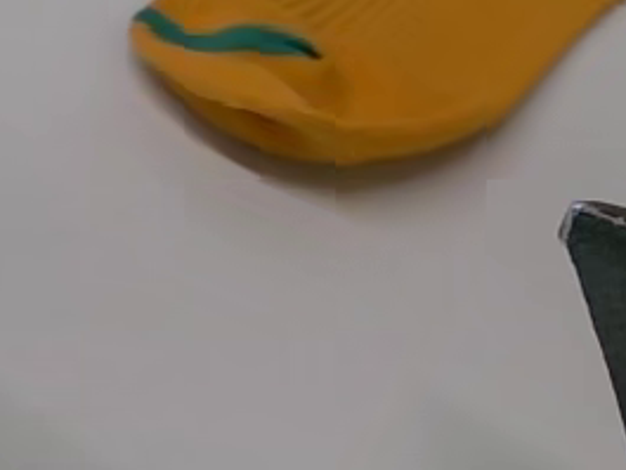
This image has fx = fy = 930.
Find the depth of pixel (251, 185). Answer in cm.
17.8
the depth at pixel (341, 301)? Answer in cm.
16.4
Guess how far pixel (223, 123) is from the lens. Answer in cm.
18.3
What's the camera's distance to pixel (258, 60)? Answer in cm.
19.1
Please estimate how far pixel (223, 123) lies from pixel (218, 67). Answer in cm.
1.3
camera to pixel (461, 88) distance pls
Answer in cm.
20.5
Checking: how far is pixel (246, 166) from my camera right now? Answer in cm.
18.0
